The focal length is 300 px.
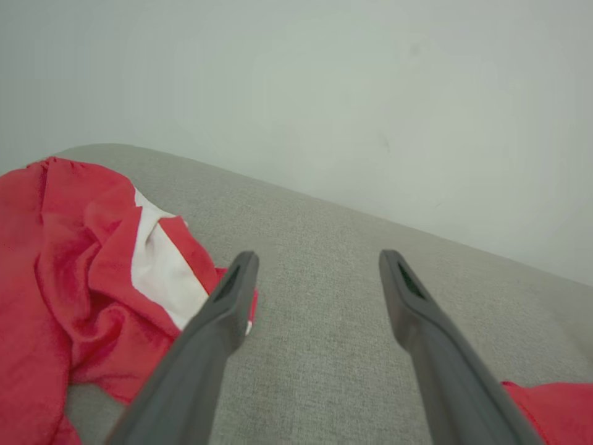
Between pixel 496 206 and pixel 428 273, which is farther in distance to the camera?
pixel 496 206

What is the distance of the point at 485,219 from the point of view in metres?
0.647

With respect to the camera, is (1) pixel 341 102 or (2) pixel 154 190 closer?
(2) pixel 154 190

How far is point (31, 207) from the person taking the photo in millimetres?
232

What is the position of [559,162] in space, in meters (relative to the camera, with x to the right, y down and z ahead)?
(0.526, -0.120, 0.574)

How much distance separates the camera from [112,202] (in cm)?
24.7

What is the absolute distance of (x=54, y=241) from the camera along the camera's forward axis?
183 millimetres

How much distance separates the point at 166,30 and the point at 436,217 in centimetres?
62.9

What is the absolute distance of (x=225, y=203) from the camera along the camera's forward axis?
0.347 meters

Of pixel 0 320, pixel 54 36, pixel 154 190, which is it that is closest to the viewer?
pixel 0 320

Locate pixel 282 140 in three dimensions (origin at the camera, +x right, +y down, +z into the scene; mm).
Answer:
(-26, -158, 590)

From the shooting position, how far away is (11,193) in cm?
22.6

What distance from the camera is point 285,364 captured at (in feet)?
0.649

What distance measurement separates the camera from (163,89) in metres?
0.560

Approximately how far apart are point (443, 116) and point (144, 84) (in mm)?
552

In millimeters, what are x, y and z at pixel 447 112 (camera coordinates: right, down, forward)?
(279, -202, 544)

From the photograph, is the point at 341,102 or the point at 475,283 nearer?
the point at 475,283

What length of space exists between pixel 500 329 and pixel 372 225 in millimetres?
185

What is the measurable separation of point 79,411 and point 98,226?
10.9 cm

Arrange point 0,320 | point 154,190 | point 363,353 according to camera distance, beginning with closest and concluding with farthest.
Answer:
point 0,320 → point 363,353 → point 154,190

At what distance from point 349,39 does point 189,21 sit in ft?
0.884

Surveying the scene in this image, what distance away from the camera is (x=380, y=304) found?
0.876 ft

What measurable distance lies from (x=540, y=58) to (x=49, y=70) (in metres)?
0.880
